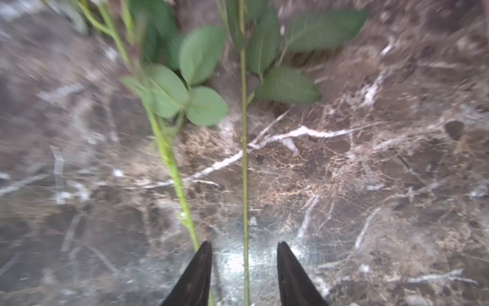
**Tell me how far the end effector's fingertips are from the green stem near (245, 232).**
2.9 in

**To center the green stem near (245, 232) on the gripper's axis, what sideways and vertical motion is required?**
right by 0.1 in, down by 1.9 in

